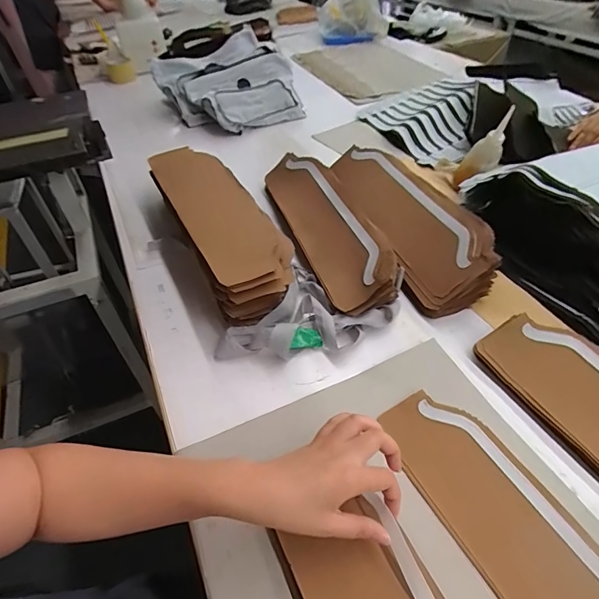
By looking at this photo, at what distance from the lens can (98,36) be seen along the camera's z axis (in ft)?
4.154

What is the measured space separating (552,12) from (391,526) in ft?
8.907

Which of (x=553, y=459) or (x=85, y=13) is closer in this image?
(x=553, y=459)

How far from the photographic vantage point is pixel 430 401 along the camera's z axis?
19.06 inches

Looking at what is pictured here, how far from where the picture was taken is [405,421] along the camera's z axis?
47.4cm

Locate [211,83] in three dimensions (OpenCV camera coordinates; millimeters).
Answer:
(-226, -553, 1001)

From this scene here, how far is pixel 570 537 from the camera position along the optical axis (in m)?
0.379

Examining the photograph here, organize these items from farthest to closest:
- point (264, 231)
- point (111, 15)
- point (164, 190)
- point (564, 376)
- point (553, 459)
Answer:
1. point (111, 15)
2. point (164, 190)
3. point (264, 231)
4. point (564, 376)
5. point (553, 459)

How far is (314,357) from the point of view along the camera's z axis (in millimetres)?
540

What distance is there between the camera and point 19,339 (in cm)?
123.8

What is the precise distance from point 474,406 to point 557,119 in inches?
33.84

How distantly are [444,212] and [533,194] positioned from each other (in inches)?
4.86

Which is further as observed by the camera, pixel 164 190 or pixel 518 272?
pixel 164 190

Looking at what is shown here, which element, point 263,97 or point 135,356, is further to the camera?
point 263,97

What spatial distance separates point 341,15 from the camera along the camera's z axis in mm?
1562

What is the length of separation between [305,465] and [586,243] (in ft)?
1.555

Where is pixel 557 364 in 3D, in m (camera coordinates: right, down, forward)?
(0.317, 0.080, 0.489)

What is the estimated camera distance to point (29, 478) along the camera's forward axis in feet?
1.057

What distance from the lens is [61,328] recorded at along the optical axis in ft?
4.057

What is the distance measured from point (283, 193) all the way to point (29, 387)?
0.941 meters

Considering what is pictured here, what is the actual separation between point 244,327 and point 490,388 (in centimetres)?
33.0

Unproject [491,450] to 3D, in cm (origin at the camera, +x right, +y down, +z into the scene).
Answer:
(21.2, 16.7, 43.9)

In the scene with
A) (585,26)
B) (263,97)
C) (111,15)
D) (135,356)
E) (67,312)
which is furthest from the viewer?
(585,26)
